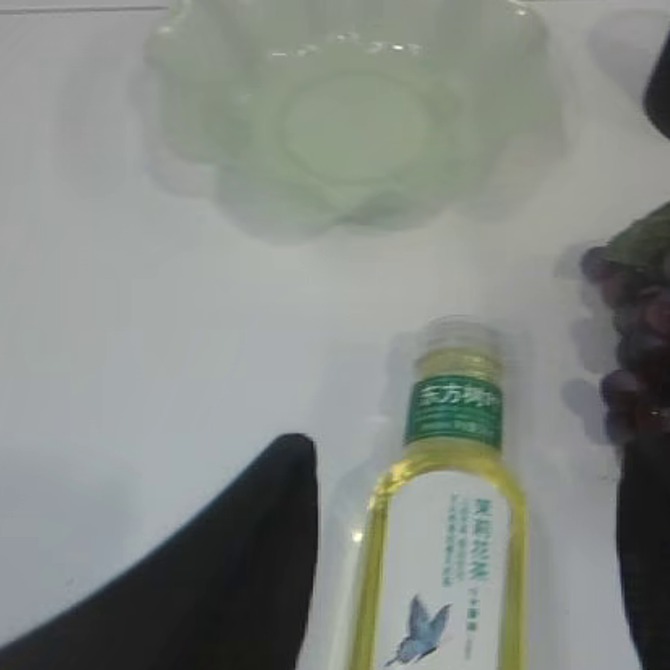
What is the lateral distance, with direction, from the gripper tips to the bottle at (438, 627)? Answer: left by 8 millimetres
In the wrist cam, what up/down offset separates the end effector's pointing axis from the bottle at (438, 627)? Answer: down by 126 millimetres
How far must I push the gripper forward so the fingertips line up with the bottle at (438, 627)? Answer: 100 millimetres
